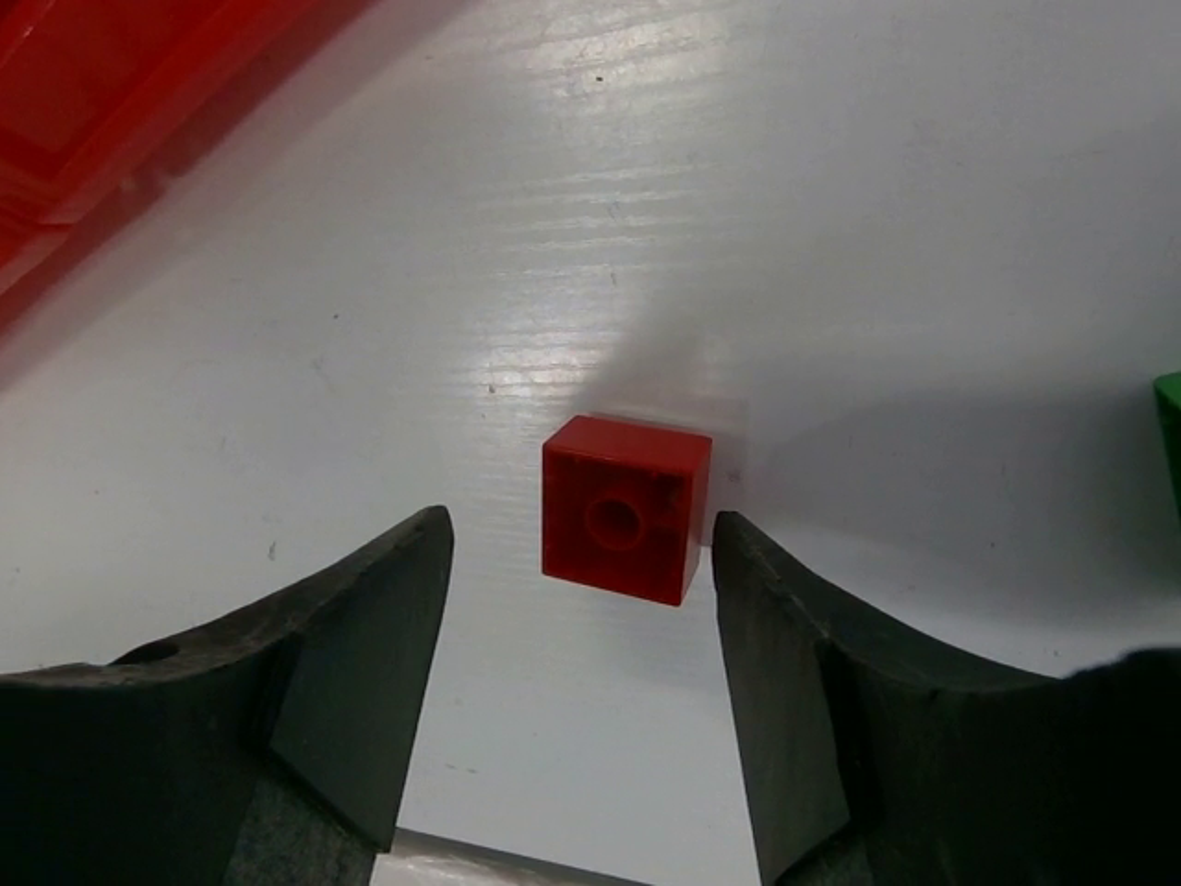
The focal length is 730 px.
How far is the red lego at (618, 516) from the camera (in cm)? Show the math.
Actual size ≈ 3.6 cm
Edges: (608, 590), (632, 424)
Size in the image = √((632 - 608)² + (590 - 424)²) = 168 px
Depth = focal length × actual size / size in the image = 730 × 3.6 / 168 = 15.6 cm
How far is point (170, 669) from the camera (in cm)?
6.9
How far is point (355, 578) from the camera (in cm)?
10.4
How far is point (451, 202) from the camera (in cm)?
15.7
